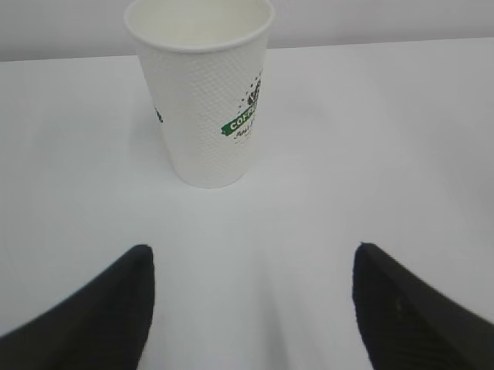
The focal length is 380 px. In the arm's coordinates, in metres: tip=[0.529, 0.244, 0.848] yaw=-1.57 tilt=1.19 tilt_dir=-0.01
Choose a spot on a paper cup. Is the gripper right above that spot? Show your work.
Paper cup: pixel (201, 88)
Going straight down, the gripper lands: below the image
Offset right in the image ≈ -0.028 m
Offset up in the image ≈ 0.116 m
Image right, in the arm's axes = (cos(yaw), sin(yaw)) = (cos(-1.57), sin(-1.57)) = (0.001, -1.000)
Image up, in the arm's axes = (-sin(yaw), cos(yaw)) = (1.000, 0.001)
Move = offset right * image right + offset up * image up = -0.028 * (0.001, -1.000) + 0.116 * (1.000, 0.001) = (0.116, 0.028) m
Goal = tip + move = (0.529, 0.244) + (0.116, 0.028) = (0.645, 0.272) m
Length of the move = sqrt(0.116^2 + 0.028^2) = 0.119 m
Lined up (within 0.02 m)? 0.119 >= 0.02, so no
